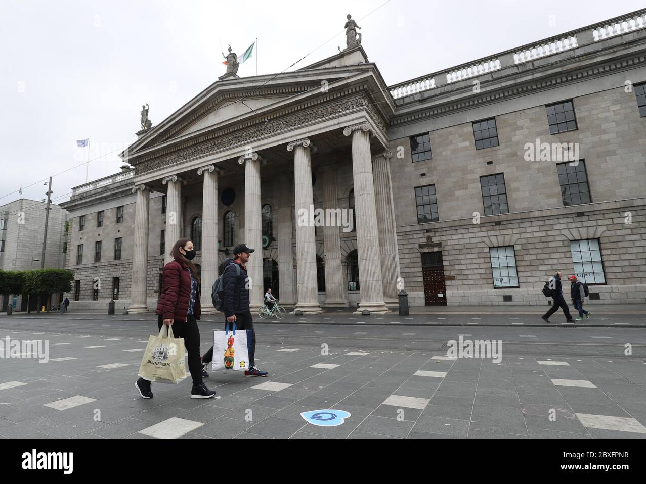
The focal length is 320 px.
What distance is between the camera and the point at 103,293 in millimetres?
36183

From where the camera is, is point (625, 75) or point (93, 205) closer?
point (625, 75)

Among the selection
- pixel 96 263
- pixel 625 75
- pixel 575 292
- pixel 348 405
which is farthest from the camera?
pixel 96 263

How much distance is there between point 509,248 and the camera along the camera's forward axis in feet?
62.7

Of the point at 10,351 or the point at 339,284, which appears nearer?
the point at 10,351

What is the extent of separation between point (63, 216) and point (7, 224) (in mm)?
6551

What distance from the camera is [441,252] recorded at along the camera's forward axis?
20648mm

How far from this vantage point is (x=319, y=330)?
12.8m

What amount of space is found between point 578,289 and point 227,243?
82.5ft

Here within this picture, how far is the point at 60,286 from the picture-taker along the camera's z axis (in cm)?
3487

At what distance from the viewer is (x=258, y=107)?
22.9 metres

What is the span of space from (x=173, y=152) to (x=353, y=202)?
1565 cm

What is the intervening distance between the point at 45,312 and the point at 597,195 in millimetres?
50140

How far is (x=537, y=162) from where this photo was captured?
19.0m

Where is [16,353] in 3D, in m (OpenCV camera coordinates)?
(-8.11, 2.97, 8.59)

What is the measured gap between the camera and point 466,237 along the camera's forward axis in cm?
2008

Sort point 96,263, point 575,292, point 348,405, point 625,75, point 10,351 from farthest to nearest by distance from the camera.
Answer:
point 96,263 → point 625,75 → point 575,292 → point 10,351 → point 348,405

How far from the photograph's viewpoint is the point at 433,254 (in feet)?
68.5

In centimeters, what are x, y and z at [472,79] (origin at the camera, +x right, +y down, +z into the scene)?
(965, -1048, 2066)

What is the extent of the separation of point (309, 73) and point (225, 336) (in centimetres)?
1935

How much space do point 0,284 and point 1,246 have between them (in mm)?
19022

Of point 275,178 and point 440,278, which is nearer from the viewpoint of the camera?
point 440,278

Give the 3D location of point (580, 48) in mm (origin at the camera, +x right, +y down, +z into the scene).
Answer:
(14753, -11065, 18295)
